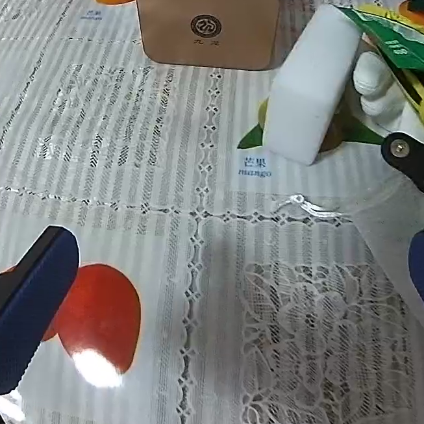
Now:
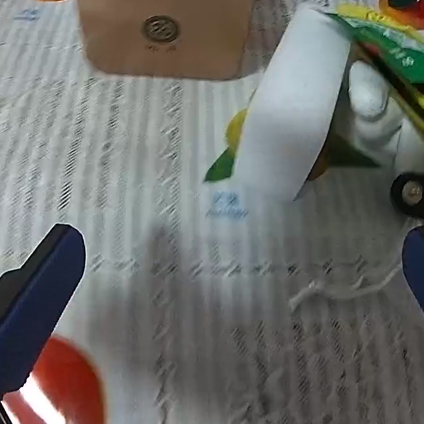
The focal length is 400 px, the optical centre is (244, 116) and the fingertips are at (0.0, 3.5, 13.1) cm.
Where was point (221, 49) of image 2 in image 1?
[256, 44]
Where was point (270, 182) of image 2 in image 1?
[289, 148]
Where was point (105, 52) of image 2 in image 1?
[159, 44]
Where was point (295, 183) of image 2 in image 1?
[311, 150]
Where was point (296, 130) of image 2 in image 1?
[308, 105]
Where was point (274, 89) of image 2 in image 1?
[291, 72]
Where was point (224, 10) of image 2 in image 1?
[258, 11]
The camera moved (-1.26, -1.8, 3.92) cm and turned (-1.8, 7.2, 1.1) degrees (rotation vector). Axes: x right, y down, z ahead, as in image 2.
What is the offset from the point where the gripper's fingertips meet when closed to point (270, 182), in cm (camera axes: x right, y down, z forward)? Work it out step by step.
Same point in image 1: (289, 148)
Lens distortion: small
Without the rotation = (289, 148) rotated by (1.8, -7.2, -1.1) degrees = (239, 135)
Shift in y = 135 − 182 = -47 px
Pixels from centre = 135 − 116 = 19 px
Depth = (focal length × move down − pixels from centre × move ahead) / shift = (400 × (-1.8) − 19 × 3.92) / (-47) = (-720 − 74.48) / (-47) = -794.48 / (-47) = 16.9 cm
Right of the camera = (x − centre x) × depth / focal length = (270 − 244) × 16.9 / 400 = 1.1 cm
Down from the camera = (y − centre y) × depth / focal length = (182 − 116) × 16.9 / 400 = 2.8 cm
Offset = (right, down, depth) − fingertips = (1.1, 2.8, 16.9) − (0.0, 3.5, 13.1) = (1.1, -0.7, 3.8) cm
Would closing now pinch that exact spot? no
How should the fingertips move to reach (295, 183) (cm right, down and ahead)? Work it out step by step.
Same point in image 1: (311, 150)
Lens distortion: small
Without the rotation = (311, 150) rotated by (1.8, -7.2, -1.1) degrees = (261, 136)
Shift in y = 136 − 183 = -47 px
Pixels from centre = 136 − 116 = 20 px
Depth = (focal length × move down − pixels from centre × move ahead) / shift = (400 × (-1.8) − 20 × 3.92) / (-47) = (-720 − 78.4) / (-47) = -798.4 / (-47) = 17.0 cm
Right of the camera = (x − centre x) × depth / focal length = (295 − 244) × 17.0 / 400 = 2.2 cm
Down from the camera = (y − centre y) × depth / focal length = (183 − 116) × 17.0 / 400 = 2.8 cm
Offset = (right, down, depth) − fingertips = (2.2, 2.8, 17.0) − (0.0, 3.5, 13.1) = (2.2, -0.7, 3.9) cm
Would closing now pinch that exact spot? no
